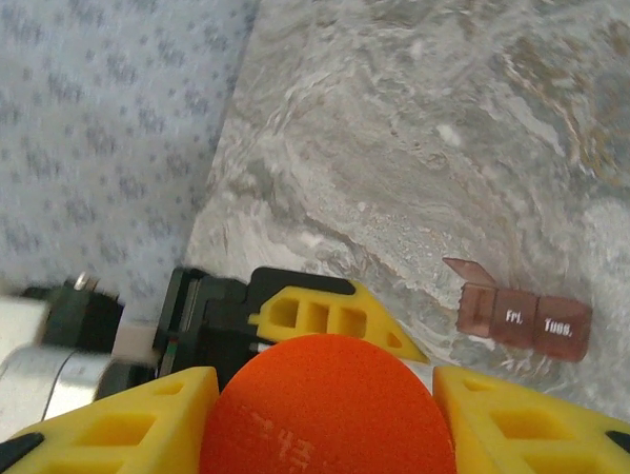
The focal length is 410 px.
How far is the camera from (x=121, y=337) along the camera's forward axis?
0.14 meters

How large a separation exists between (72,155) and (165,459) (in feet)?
2.23

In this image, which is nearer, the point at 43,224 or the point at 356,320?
the point at 356,320

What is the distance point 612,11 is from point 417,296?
10.36 inches

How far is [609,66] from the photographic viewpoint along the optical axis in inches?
11.37

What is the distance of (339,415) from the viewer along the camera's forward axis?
7.5 centimetres

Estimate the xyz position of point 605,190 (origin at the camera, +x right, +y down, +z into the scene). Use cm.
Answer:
(20.0, -3.2, 27.7)

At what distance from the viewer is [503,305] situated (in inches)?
11.50

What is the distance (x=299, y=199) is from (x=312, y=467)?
453 mm

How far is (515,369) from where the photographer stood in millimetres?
299

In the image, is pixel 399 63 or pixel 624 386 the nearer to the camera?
pixel 624 386

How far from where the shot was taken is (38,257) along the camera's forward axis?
628 millimetres

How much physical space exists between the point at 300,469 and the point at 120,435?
3.0cm

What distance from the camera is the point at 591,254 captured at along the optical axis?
27.7cm

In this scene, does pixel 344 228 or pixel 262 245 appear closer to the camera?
pixel 344 228

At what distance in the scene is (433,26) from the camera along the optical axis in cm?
41.0

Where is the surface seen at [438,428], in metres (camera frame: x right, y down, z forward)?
(0.022, 0.034, 0.072)

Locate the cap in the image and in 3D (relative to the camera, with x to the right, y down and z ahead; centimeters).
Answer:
(318, 442), at (0.1, 3.6, 7.3)
